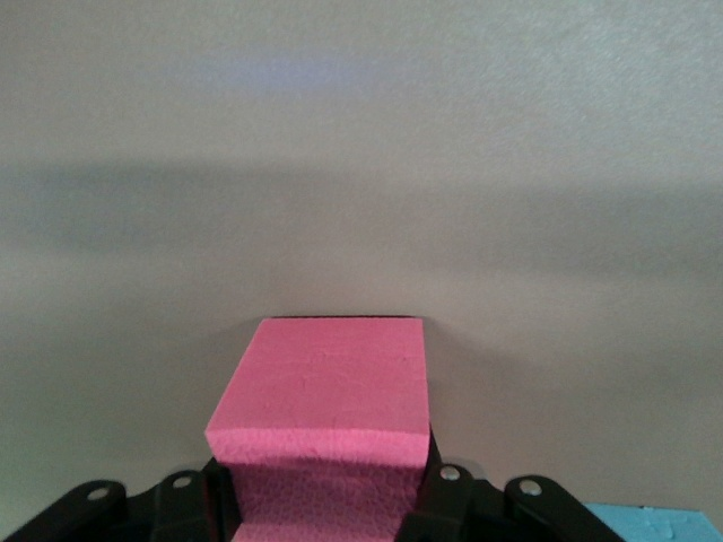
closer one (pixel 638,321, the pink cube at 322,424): The pink cube at 322,424
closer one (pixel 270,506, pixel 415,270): Pixel 270,506
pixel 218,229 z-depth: 16 centimetres
